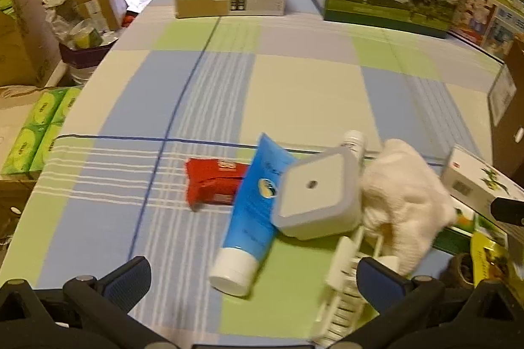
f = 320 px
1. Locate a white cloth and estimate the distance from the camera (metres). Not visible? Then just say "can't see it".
(x=402, y=197), 0.187 metres
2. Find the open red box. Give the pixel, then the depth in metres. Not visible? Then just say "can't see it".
can't see it
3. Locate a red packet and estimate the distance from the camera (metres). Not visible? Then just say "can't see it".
(x=211, y=184), 0.244 metres
